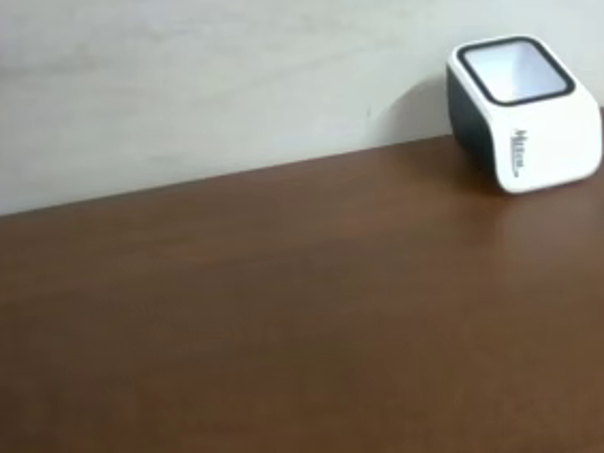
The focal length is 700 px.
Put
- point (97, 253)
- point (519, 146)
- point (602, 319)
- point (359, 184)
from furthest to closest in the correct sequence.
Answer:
1. point (359, 184)
2. point (97, 253)
3. point (519, 146)
4. point (602, 319)

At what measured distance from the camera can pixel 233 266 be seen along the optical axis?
49.8cm

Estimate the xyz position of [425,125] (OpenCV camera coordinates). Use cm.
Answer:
(11.6, -9.5, 64.4)

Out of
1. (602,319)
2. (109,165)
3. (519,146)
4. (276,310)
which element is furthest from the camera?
(109,165)

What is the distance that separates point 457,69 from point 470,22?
3.02 inches

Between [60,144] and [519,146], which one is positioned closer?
[519,146]

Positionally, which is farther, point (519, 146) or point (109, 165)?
point (109, 165)

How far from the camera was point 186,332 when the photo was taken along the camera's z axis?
43.6 cm

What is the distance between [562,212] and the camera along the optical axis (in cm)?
49.4

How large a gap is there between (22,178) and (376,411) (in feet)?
1.357

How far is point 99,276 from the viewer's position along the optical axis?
513mm

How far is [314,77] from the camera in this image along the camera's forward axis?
24.05 inches

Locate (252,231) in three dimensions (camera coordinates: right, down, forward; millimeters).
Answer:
(-37, 4, 539)

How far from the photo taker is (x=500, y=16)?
23.79 inches

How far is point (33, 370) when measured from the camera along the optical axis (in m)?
0.425

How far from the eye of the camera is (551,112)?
509 millimetres

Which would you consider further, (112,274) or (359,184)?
(359,184)

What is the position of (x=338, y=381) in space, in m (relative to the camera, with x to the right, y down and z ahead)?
(0.020, 0.084, 0.375)

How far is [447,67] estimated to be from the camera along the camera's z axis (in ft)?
2.035

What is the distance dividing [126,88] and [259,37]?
0.393 ft

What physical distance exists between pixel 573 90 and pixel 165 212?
341 millimetres

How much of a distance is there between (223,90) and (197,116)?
0.032 meters

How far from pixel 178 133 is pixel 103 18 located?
0.112 m
